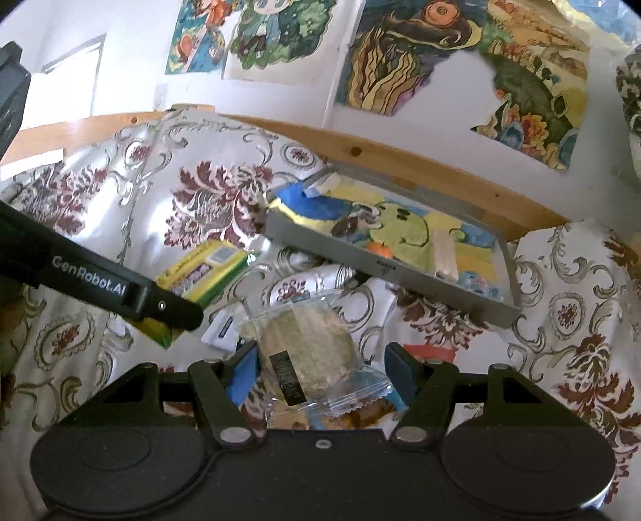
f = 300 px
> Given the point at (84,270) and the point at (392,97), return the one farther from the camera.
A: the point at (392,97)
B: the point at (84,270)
A
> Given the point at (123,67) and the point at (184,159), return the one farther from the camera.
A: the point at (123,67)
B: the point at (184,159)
A
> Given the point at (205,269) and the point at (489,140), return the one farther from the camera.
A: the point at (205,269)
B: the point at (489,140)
B
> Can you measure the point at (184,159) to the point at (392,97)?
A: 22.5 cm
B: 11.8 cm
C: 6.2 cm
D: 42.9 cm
D
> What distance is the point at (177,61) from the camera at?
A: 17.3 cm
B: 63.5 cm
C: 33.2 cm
B
